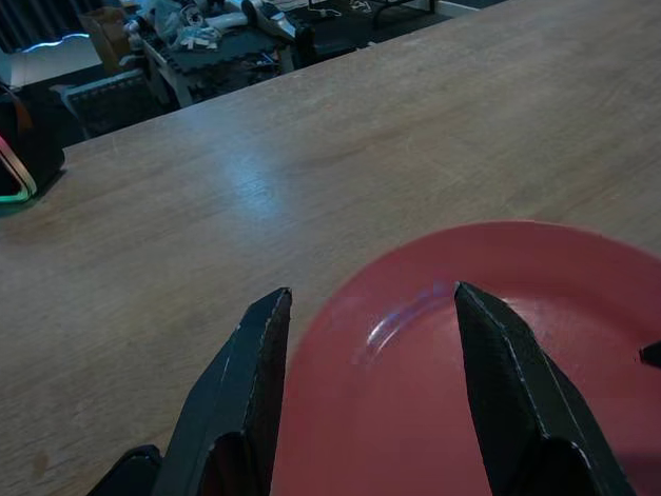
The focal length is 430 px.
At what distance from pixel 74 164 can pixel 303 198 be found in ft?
0.778

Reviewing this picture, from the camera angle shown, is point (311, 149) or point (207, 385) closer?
point (207, 385)

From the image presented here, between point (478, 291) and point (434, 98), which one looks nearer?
point (478, 291)

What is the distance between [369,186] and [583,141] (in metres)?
0.165

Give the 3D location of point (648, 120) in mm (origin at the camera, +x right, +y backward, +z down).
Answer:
(247, -337, -99)

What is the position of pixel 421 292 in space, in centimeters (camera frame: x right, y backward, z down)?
(4.5, -21.8, 2.2)

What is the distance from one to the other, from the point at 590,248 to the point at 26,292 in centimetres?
34.0

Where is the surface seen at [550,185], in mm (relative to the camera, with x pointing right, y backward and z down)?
(151, -299, -43)

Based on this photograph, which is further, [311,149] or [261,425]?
[311,149]

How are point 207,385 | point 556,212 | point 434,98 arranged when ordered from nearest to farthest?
point 207,385, point 556,212, point 434,98

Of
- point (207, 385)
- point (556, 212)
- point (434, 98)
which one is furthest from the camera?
point (434, 98)

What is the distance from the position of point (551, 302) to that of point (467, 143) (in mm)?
185

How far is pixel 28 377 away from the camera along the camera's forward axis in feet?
0.812

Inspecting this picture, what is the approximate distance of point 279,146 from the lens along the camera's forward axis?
15.36 inches

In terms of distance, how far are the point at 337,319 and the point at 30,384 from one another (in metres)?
0.177

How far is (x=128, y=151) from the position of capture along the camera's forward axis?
418 millimetres

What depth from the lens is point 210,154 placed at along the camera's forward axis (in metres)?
0.398

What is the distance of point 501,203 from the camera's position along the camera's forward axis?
0.296m

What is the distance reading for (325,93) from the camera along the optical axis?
0.450 m

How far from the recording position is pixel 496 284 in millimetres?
214

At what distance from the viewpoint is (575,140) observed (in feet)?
1.090

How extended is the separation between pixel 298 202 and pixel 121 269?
13.2cm

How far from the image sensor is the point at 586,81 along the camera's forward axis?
393 mm
